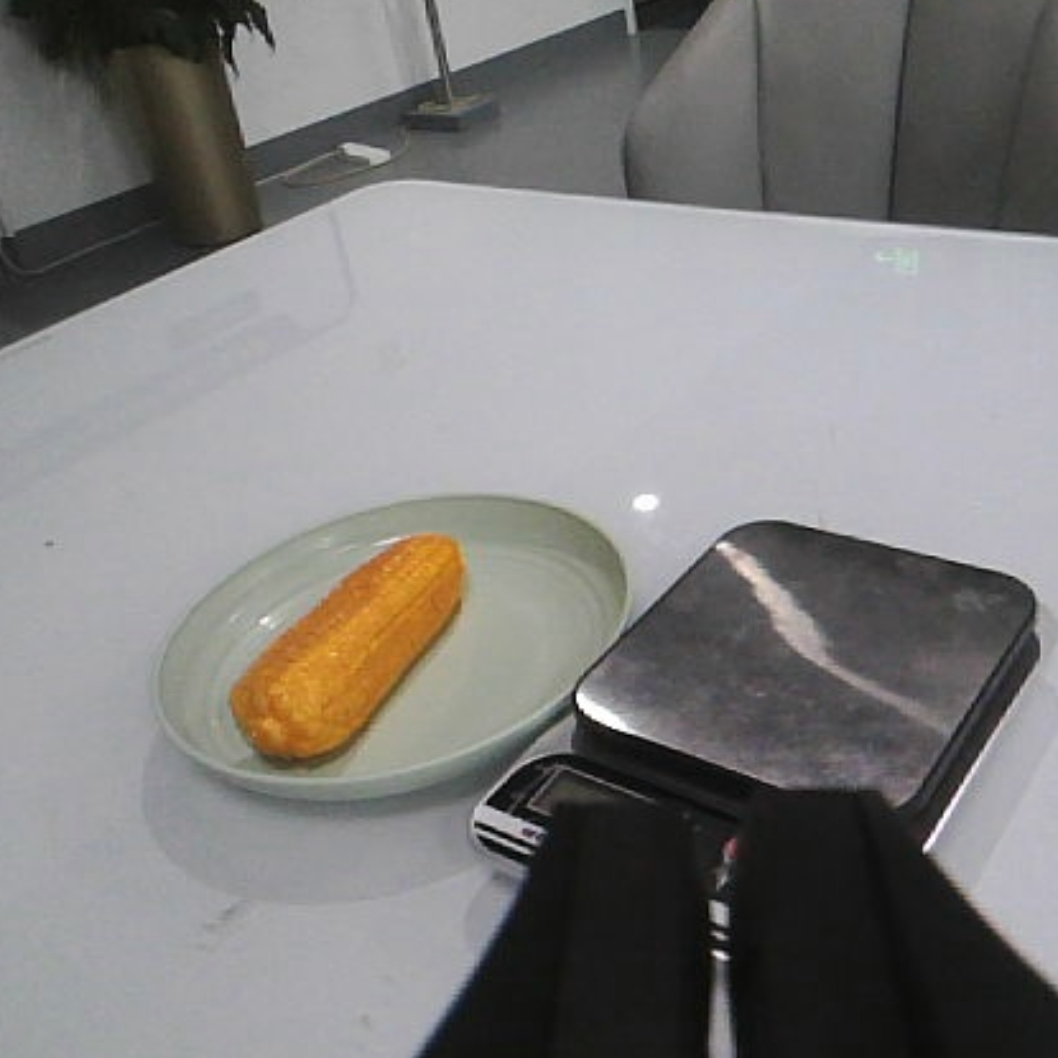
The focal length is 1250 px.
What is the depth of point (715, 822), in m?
0.411
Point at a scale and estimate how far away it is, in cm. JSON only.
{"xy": [806, 661], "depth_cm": 45.3}
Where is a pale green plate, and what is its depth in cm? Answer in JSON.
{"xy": [546, 587], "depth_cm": 56.4}
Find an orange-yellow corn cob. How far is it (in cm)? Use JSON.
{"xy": [325, 676], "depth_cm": 47.8}
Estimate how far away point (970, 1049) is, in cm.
7.2
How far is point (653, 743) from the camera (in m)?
0.428
